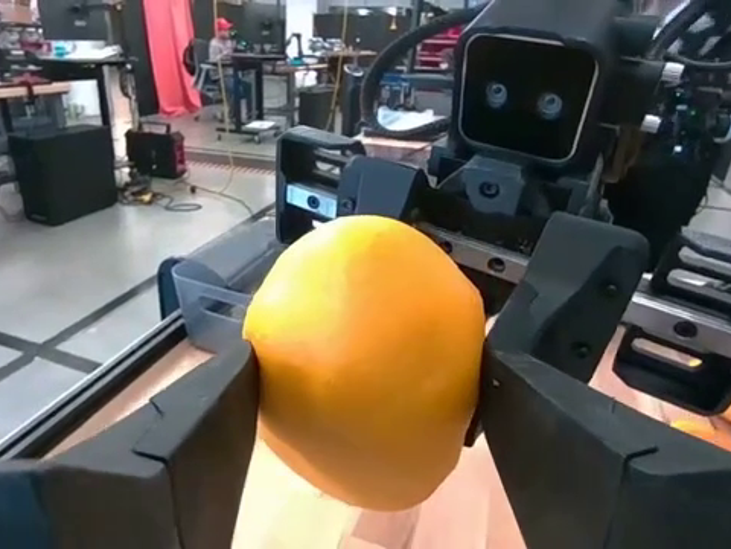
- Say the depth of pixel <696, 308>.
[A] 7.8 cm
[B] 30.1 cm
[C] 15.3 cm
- C
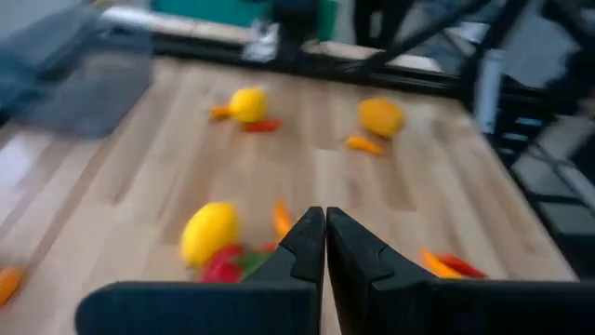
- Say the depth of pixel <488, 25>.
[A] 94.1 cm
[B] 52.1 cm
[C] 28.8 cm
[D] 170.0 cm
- B
